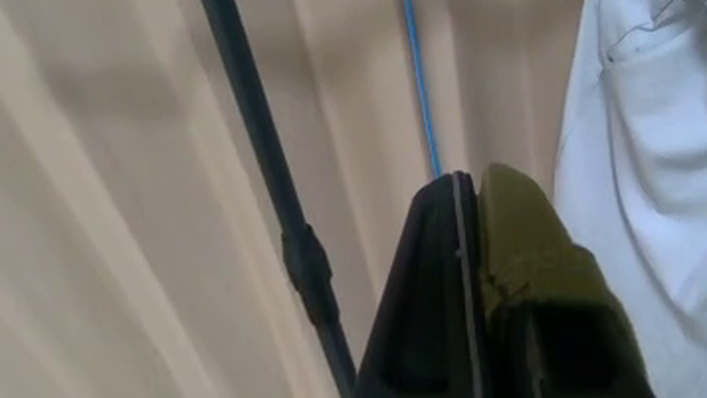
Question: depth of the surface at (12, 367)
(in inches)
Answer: In camera coordinates, the surface at (12, 367) has a depth of 41.8in.

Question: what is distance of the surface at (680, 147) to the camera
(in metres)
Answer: Measured from the camera, the surface at (680, 147) is 0.509m away.

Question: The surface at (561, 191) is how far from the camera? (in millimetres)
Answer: The range from the camera to the surface at (561, 191) is 642mm.

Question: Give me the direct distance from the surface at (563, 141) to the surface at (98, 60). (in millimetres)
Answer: The segment joining the surface at (563, 141) and the surface at (98, 60) has a length of 488mm.

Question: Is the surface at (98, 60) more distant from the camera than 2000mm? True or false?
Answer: False

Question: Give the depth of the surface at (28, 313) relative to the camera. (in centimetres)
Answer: The surface at (28, 313) is at a depth of 93.0cm.

